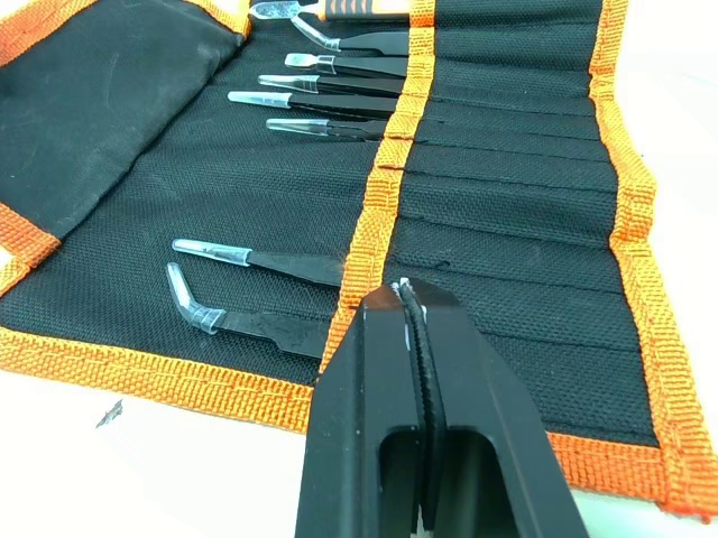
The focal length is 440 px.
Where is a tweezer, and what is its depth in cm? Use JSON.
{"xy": [379, 67], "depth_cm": 16.9}
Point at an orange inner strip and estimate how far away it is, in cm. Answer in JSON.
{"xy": [687, 451], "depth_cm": 8.1}
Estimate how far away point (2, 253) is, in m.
0.113
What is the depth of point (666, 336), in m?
0.094
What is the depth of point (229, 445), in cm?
9.1
